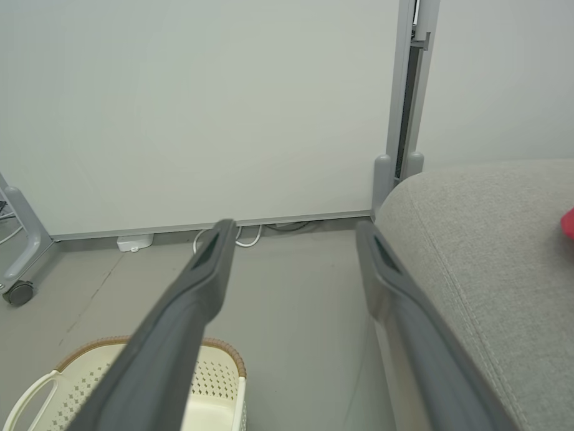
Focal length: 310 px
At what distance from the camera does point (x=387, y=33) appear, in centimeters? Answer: 58.4 centimeters
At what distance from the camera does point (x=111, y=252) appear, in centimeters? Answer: 90.9 centimeters
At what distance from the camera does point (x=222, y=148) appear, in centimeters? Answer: 72.3 centimeters
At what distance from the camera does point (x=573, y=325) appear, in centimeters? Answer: 20.9 centimeters
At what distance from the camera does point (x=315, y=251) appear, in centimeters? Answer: 83.1 centimeters
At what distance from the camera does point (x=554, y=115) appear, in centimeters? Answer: 66.2 centimeters
